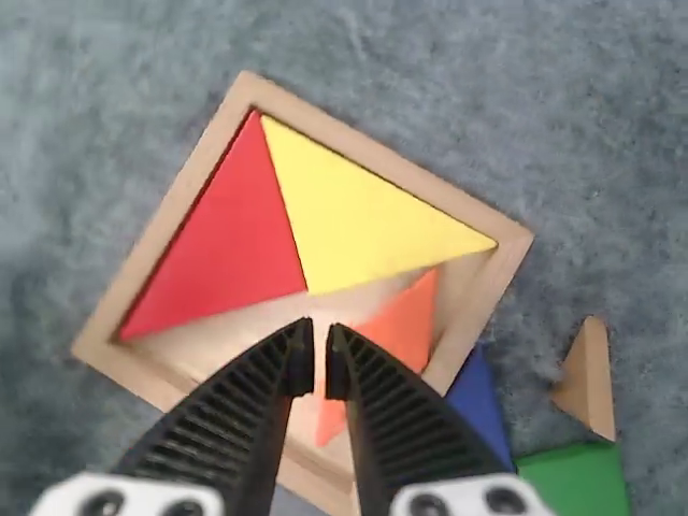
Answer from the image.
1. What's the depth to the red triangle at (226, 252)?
about 175 mm
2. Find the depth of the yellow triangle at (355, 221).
about 174 mm
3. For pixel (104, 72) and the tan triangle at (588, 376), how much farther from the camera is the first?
about 25 mm
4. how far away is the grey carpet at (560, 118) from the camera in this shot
about 181 mm
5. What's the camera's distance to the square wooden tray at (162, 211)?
about 177 mm
